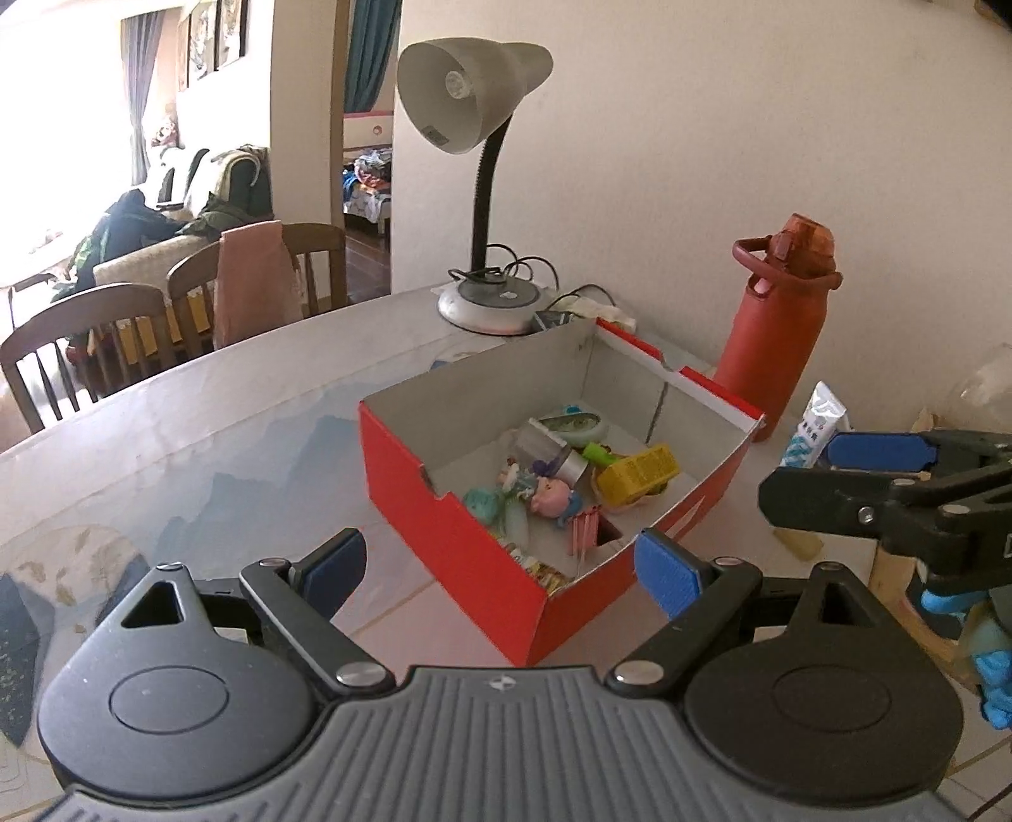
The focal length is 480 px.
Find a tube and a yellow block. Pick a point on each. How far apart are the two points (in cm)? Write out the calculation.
Tube: at (816, 424), depth ≈ 40.2 cm
Yellow block: at (639, 472), depth ≈ 37.4 cm
Offset in the image plane ≈ 20.8 cm
Depth offset = 40.2 − 37.4 = 2.8 cm
Straight-line distance = √(offset in the image plane² + depth offset²) = √(20.8² + 2.8²) = 21.0 cm
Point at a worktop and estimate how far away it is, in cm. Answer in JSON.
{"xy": [209, 443], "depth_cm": 43.1}
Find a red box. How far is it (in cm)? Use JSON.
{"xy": [481, 538], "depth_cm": 25.7}
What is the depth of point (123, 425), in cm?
43.2
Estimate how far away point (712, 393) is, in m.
0.40
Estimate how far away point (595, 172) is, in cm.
71.6
